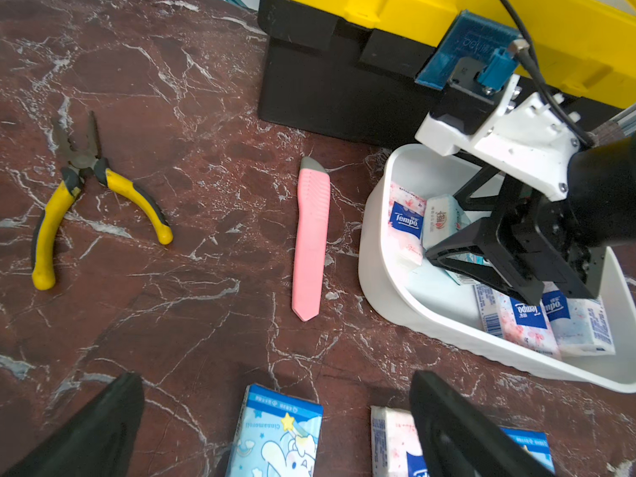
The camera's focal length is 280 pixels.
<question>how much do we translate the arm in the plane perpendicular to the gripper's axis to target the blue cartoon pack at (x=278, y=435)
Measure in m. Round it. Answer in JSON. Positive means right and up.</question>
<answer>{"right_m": 0.00, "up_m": -0.11}</answer>
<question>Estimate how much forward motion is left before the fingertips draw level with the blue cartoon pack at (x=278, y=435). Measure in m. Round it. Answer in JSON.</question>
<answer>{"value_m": 0.04}</answer>
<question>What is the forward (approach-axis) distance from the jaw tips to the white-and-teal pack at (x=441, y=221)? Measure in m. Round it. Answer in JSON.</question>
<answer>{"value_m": 0.17}</answer>
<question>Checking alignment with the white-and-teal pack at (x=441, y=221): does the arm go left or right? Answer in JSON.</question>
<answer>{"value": "right"}</answer>
